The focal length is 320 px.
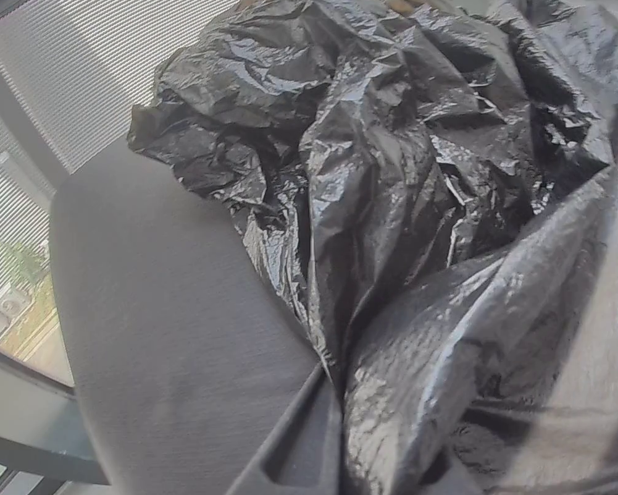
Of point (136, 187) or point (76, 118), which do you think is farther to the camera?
point (76, 118)

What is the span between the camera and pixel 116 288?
0.148 metres

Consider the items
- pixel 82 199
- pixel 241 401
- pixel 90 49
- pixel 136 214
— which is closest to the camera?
pixel 241 401

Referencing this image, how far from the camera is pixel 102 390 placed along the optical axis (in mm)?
117

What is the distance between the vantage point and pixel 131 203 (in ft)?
0.621

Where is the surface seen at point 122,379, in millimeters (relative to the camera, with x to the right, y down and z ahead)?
(-75, 54, 117)

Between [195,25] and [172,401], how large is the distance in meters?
0.379

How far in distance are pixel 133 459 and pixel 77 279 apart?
109mm

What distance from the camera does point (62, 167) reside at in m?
0.268

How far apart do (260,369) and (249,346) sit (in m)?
0.010

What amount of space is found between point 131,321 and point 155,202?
77 mm

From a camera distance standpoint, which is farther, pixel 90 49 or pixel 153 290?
pixel 90 49

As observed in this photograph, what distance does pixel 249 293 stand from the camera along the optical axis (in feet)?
0.412

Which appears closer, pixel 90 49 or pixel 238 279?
pixel 238 279

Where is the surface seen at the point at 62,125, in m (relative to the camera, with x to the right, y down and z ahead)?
(-0.263, -0.116, 0.274)

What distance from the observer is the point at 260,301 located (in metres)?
0.122

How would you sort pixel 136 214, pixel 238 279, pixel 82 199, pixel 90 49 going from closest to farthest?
pixel 238 279 → pixel 136 214 → pixel 82 199 → pixel 90 49

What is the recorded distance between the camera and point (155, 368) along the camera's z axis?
0.384 ft

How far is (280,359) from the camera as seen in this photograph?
0.107m

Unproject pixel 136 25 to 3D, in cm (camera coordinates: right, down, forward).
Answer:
(-19.3, -22.7, 27.0)

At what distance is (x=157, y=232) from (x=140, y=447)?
0.338 feet

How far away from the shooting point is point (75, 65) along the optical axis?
0.253m

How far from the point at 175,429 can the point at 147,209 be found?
125 millimetres
